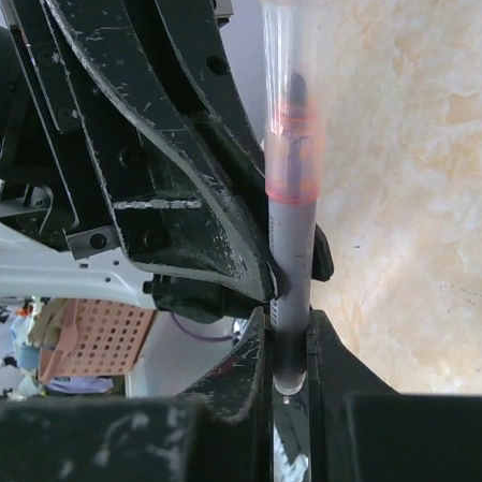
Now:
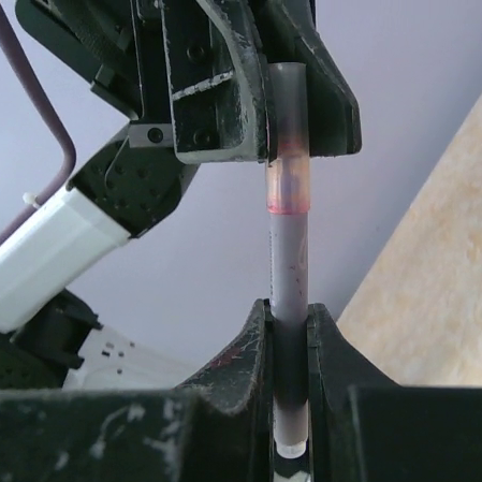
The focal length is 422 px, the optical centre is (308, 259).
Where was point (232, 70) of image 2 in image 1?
moved
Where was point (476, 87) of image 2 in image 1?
out of view
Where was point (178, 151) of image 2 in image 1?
moved
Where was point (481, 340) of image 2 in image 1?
[405, 164]
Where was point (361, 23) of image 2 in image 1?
out of view
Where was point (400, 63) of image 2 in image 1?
out of view
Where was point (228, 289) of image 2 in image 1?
hidden
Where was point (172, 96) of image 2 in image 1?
moved
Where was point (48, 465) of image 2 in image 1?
on the gripper
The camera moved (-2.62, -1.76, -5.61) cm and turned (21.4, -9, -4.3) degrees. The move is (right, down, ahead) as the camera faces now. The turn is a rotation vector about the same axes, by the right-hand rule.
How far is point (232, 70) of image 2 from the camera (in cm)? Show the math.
Same point in image 1: it moved, so can't triangulate
Depth ~ 12.4 cm
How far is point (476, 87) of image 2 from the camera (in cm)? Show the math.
Same point in image 1: out of view, so can't triangulate
Depth ~ 72.4 cm
